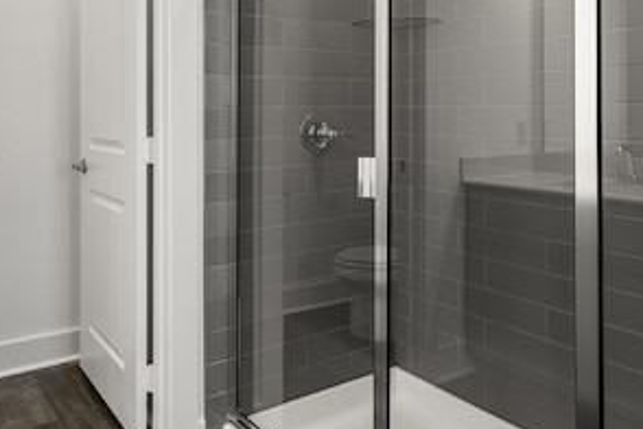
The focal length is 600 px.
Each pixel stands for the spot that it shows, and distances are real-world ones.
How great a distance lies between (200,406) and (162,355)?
0.23m

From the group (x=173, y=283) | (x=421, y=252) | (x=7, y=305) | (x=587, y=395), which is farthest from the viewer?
(x=7, y=305)

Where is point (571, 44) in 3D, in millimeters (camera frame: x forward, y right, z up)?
(1262, 493, 348)

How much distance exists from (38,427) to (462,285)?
1645 millimetres

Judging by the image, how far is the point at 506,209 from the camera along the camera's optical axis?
1677mm

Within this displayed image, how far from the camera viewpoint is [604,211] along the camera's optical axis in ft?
3.97

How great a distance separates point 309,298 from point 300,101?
25.4 inches

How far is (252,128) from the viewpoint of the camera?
207 centimetres

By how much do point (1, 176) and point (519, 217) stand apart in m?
2.14

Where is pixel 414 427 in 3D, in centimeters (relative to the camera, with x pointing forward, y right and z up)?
(183, 23, -56)

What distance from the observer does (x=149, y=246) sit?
2.08 meters

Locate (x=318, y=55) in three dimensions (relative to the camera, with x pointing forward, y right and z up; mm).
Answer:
(1861, -15, 502)

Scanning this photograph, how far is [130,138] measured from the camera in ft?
6.79

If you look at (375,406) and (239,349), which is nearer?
(375,406)

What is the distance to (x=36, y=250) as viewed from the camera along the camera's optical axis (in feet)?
8.86

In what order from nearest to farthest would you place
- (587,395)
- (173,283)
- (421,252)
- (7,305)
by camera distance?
1. (587,395)
2. (421,252)
3. (173,283)
4. (7,305)

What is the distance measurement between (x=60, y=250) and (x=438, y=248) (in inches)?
73.6

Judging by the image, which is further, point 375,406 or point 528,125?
point 375,406

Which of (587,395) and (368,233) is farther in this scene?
(368,233)

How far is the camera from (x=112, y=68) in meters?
2.19

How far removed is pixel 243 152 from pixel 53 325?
4.65ft

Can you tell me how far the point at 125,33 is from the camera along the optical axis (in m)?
2.06

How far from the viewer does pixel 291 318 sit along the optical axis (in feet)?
6.95
